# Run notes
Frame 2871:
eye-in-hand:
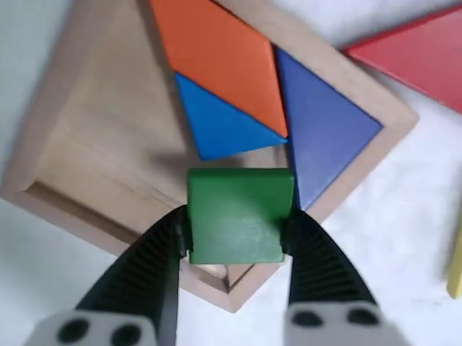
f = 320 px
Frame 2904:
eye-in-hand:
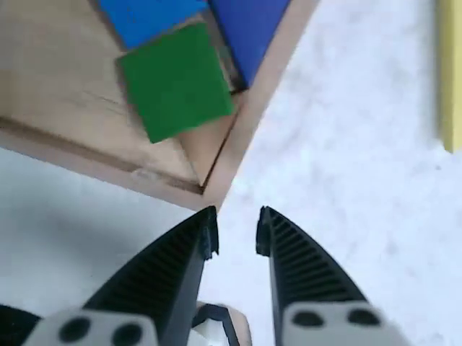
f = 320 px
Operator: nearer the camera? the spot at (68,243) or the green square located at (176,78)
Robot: green square located at (176,78)
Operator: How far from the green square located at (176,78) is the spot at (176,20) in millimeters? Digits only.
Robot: 20
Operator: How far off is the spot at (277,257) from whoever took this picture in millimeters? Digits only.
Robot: 100
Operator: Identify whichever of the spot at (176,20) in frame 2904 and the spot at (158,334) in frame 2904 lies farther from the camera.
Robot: spot at (176,20) in frame 2904
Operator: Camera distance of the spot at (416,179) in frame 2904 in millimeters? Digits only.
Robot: 153
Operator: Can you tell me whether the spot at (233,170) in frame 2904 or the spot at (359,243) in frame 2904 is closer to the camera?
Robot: spot at (233,170) in frame 2904
